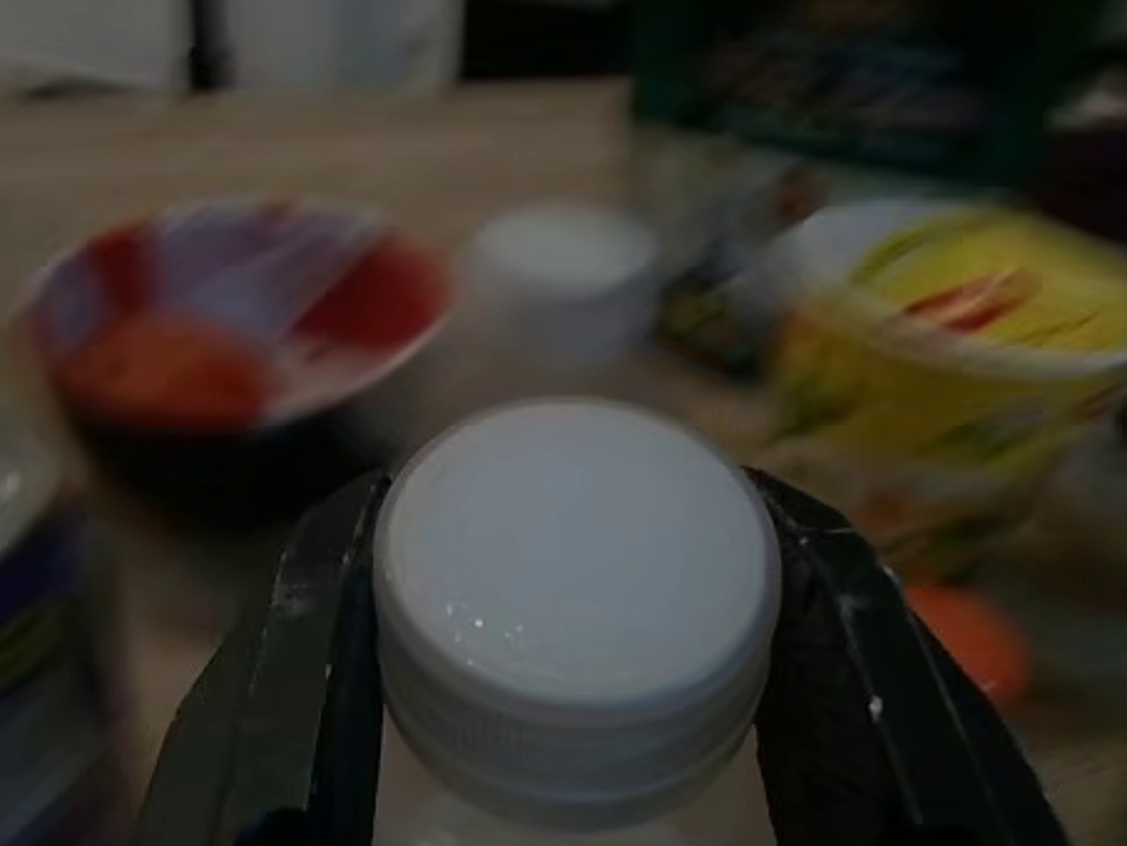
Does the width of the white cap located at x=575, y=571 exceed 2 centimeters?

yep

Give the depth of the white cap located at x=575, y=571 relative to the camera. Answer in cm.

about 8.3 centimeters

